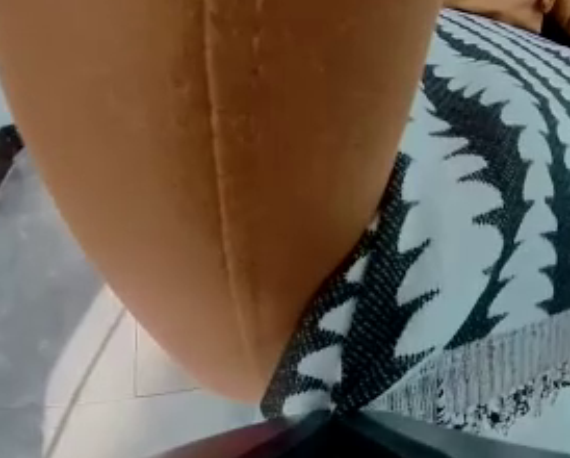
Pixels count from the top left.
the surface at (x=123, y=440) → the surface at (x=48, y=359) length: 16.2 cm
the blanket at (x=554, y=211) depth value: 11.5 cm
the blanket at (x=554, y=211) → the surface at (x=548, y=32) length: 59.9 cm
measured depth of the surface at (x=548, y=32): 42.1 cm
